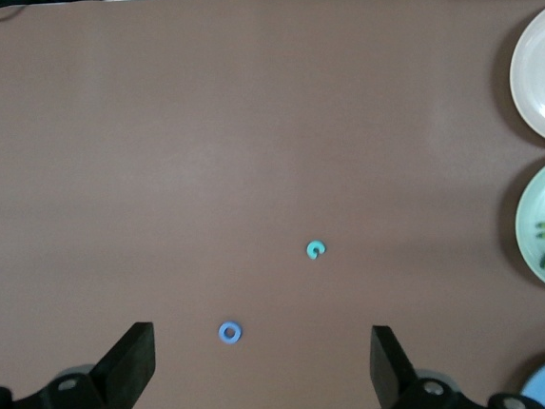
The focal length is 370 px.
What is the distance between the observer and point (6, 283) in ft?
2.004

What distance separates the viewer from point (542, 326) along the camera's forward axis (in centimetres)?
50.6

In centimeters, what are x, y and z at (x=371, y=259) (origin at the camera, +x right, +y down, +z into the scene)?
(14.5, 8.0, 53.3)

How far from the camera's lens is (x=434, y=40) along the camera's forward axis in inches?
19.71

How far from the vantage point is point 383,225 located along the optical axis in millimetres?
527

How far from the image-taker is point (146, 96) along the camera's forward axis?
560mm

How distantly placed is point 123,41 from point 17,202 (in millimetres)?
305

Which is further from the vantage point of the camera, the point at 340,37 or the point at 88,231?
the point at 88,231

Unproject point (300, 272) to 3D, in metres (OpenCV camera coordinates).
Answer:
(0.041, 0.101, 0.548)

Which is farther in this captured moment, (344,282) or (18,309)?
(18,309)

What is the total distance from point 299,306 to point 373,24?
42.1cm

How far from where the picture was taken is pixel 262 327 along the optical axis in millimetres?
560

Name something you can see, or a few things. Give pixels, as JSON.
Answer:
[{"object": "blue ring letter", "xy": [230, 332]}]

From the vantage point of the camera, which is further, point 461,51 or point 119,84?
point 119,84

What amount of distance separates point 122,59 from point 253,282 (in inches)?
15.34

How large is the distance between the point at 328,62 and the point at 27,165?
49.3cm

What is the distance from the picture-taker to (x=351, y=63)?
51.7 cm

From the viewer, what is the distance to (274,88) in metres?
0.534
